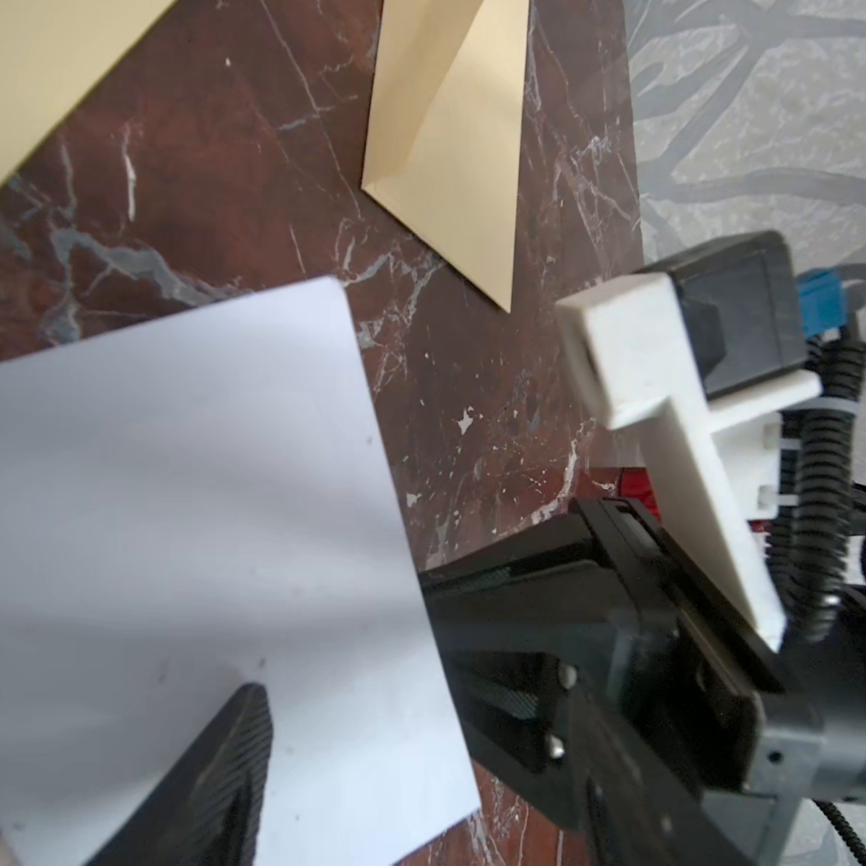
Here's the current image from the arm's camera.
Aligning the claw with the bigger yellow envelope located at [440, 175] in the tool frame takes 0.9 cm right and 8.5 cm up.
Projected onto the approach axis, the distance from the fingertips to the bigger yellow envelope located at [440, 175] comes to 17.2 cm.
